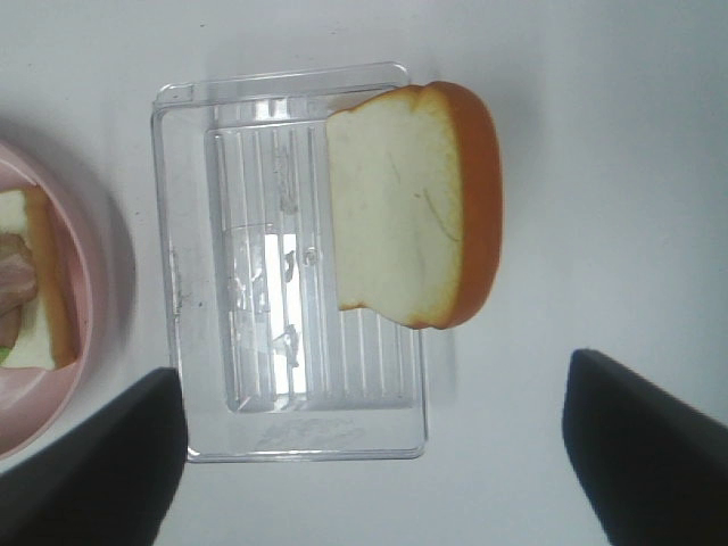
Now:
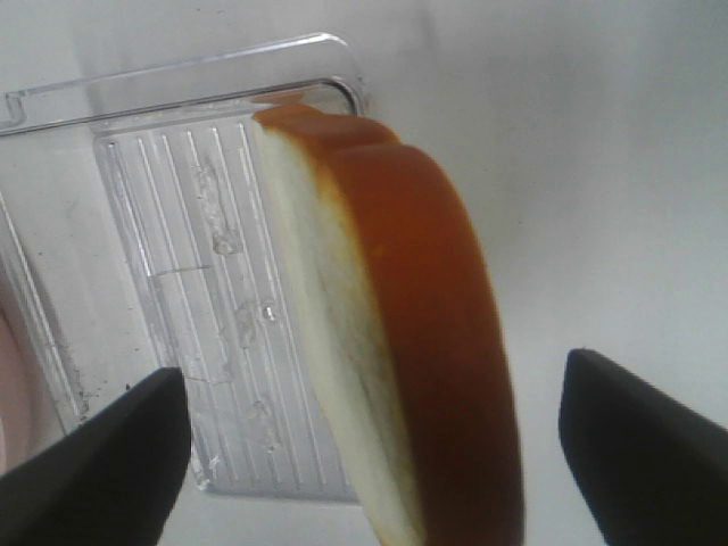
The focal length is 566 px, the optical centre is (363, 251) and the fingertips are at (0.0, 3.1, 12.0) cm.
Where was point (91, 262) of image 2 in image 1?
[181, 219]
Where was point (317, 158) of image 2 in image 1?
[418, 90]
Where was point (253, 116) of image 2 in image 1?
[327, 115]
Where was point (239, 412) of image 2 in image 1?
[272, 336]
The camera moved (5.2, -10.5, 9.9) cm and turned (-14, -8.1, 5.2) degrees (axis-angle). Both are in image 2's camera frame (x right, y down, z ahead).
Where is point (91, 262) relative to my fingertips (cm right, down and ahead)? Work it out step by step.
In image 1: (181, 219)
Lens distortion: small
Corrected for the turn = (181, 219) rotated by (14, 8.1, -5.2) degrees = (252, 93)
Disparity in y = 93 - 262 = -169 px
Pixels from centre = 93 - 251 = -158 px
Depth = (focal length · move down - pixels from centre · move ahead) / disparity = (566 · (-10.5) - (-158) · 9.9) / (-169) = (-5943 - (-1564.2)) / (-169) = -4378.8 / (-169) = 25.9 cm
Right of the camera = (x - centre x) · depth / focal length = (91 - 363) · 25.9 / 566 = -12.4 cm
Down from the camera = (y - centre y) · depth / focal length = (262 - 251) · 25.9 / 566 = 0.5 cm
Offset = (right, down, depth) - fingertips = (-12.4, 0.5, 25.9) - (0.0, 3.1, 12.0) = (-12.4, -2.6, 13.9) cm
Between the fingers? no
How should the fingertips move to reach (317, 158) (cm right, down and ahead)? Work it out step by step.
In image 1: (418, 90)
Lens distortion: small
Corrected for the turn = (418, 90) rotated by (14, 8.1, -5.2) degrees = (488, -90)
Disparity in y = -90 - 158 = -248 px
Pixels from centre = -90 - 251 = -341 px
Depth = (focal length · move down - pixels from centre · move ahead) / disparity = (566 · (-10.5) - (-341) · 9.9) / (-248) = (-5943 - (-3375.9)) / (-248) = -2567.1 / (-248) = 10.4 cm
Right of the camera = (x - centre x) · depth / focal length = (317 - 363) · 10.4 / 566 = -0.8 cm
Down from the camera = (y - centre y) · depth / focal length = (158 - 251) · 10.4 / 566 = -1.7 cm
Offset = (right, down, depth) - fingertips = (-0.8, -1.7, 10.4) - (0.0, 3.1, 12.0) = (-0.8, -4.8, -1.6) cm
Between the fingers? no
